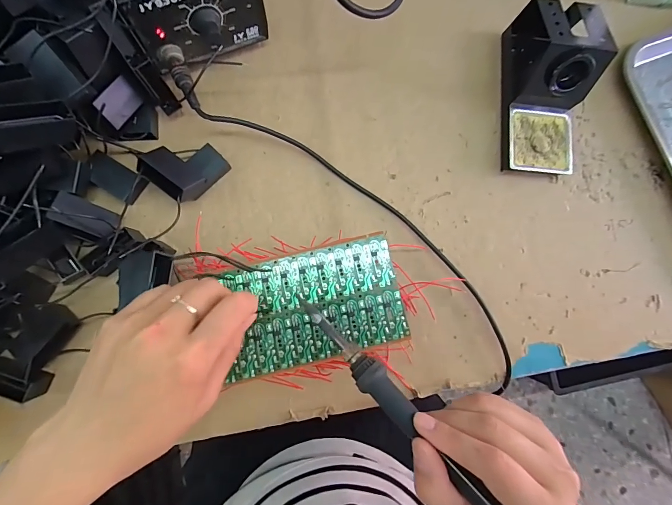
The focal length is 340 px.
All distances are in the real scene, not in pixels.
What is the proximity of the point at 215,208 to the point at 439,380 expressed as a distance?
0.281 m

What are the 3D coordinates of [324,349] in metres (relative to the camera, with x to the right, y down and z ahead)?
(-0.009, 0.080, 0.286)

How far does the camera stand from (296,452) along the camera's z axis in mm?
392

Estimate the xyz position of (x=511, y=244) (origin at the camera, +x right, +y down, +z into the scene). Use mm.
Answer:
(187, -9, 367)

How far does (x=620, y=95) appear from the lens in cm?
38.6

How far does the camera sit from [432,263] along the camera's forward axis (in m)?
0.351

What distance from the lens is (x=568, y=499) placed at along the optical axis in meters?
0.190

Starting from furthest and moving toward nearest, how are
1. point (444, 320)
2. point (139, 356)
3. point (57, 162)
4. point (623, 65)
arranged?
point (623, 65) > point (444, 320) > point (57, 162) > point (139, 356)

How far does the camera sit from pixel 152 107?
1.060 feet

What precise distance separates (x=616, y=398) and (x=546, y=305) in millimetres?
1118

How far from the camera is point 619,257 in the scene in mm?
378

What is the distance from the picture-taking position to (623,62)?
1.279ft

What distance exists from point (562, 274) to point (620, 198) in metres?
0.113

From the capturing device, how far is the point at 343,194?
0.351m

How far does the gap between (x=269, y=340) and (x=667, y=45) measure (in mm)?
553

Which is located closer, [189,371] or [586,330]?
[189,371]

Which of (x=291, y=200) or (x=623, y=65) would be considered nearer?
(x=291, y=200)

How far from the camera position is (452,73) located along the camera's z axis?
378 millimetres

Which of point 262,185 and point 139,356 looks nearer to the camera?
point 139,356

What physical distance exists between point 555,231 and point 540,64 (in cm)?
16.9

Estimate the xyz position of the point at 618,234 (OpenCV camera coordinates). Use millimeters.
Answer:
(310, -20, 379)

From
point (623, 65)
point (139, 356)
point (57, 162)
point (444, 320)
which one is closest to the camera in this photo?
point (139, 356)

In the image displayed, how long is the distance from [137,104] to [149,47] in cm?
5.1
